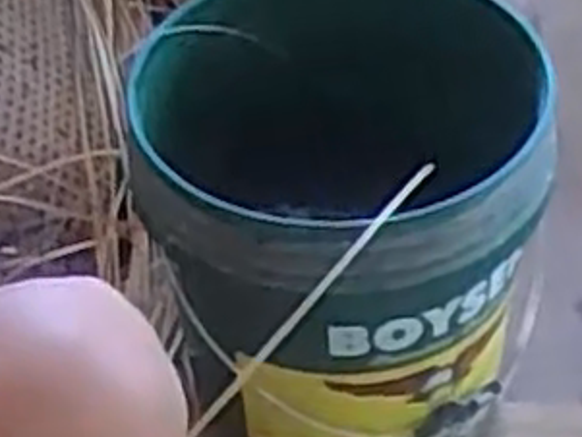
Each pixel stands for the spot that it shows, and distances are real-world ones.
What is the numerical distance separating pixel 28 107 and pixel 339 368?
1.455 feet

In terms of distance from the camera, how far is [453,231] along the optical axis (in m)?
0.822

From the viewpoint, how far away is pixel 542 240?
120.8 cm

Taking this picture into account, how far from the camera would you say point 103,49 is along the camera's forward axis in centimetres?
132.1

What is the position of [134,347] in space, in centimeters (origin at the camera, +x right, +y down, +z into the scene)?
(-6.3, 5.2, 52.9)

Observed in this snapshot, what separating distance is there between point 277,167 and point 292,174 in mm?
13

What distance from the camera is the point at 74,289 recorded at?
0.533 meters

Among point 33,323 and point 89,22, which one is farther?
point 89,22

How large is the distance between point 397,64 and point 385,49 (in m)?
0.015

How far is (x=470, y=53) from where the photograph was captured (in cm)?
101.2

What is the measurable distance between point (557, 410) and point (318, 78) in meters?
0.338

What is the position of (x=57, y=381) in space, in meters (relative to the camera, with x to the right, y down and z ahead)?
(-0.088, 0.062, 0.492)

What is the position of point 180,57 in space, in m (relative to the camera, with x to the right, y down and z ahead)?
(-0.082, -0.121, 0.980)

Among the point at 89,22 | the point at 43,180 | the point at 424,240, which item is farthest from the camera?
the point at 89,22

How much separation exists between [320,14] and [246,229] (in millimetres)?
248

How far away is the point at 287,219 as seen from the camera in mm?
813

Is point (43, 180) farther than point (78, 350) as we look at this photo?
Yes

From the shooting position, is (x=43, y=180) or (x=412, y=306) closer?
(x=412, y=306)

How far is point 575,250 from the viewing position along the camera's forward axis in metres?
1.215

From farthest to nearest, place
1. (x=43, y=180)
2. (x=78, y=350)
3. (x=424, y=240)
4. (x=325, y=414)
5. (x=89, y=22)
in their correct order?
1. (x=89, y=22)
2. (x=43, y=180)
3. (x=325, y=414)
4. (x=424, y=240)
5. (x=78, y=350)

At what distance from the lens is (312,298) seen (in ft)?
2.693

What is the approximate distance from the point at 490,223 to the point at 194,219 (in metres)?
0.188

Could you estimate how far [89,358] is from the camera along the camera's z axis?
501mm
